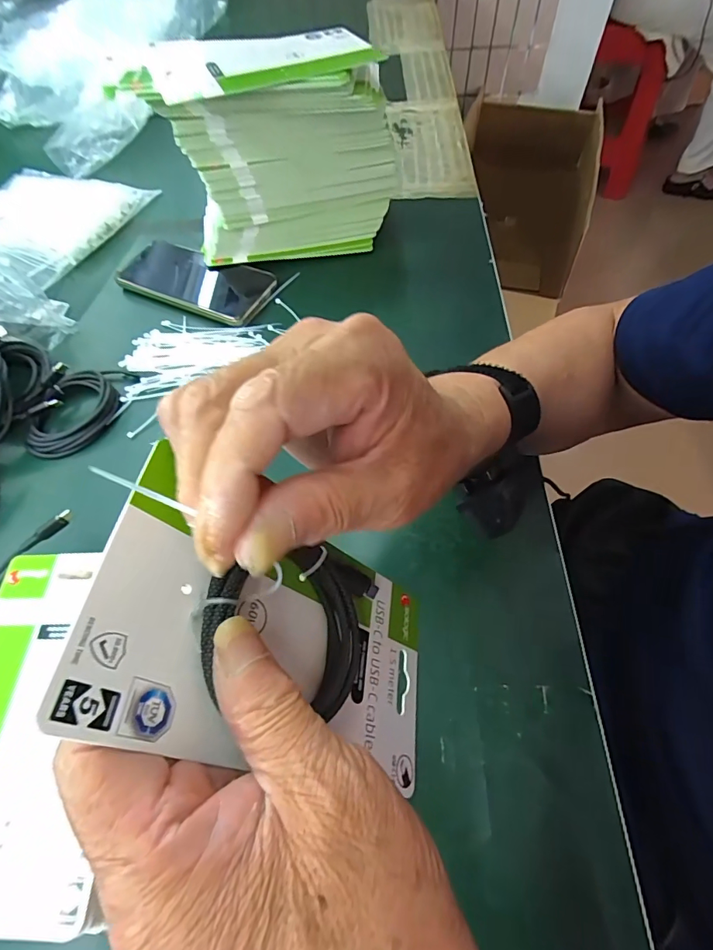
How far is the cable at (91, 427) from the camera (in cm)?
38.8
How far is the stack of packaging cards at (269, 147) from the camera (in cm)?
42.9
